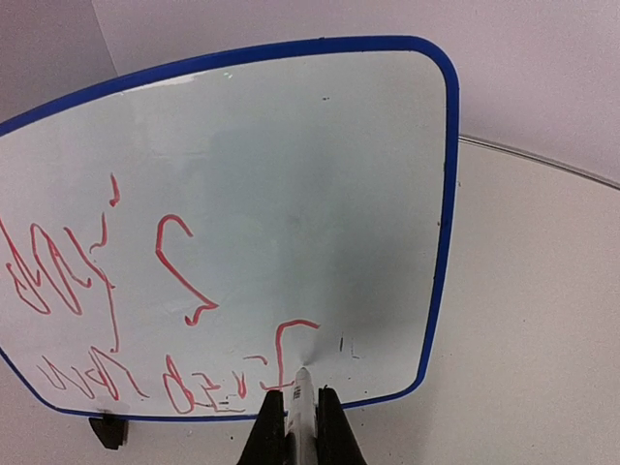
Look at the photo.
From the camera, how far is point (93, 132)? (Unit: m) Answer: approximately 0.109 m
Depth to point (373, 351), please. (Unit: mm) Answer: approximately 182 mm
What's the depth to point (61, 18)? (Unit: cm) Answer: approximately 42.2 cm
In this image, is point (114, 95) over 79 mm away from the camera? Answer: yes
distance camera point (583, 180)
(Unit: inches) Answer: approximately 13.6 in
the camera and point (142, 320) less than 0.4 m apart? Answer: yes
